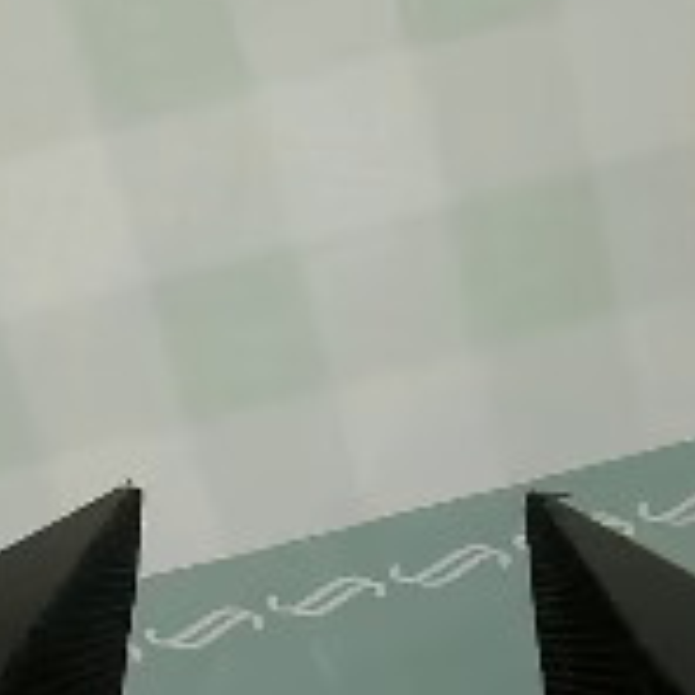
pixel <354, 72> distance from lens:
28cm
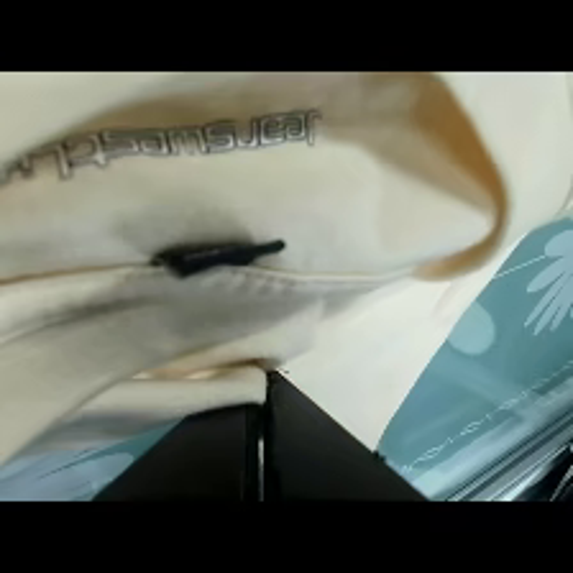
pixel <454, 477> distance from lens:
34cm
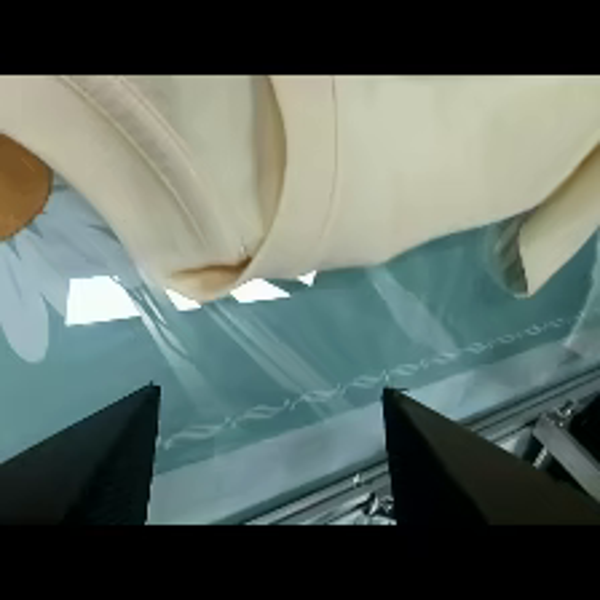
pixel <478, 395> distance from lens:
46cm
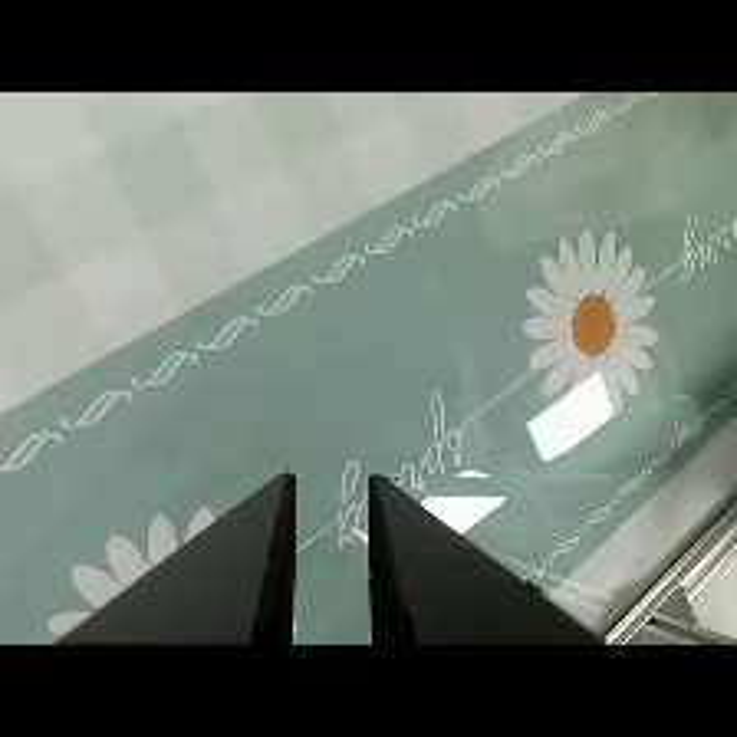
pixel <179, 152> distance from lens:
35cm
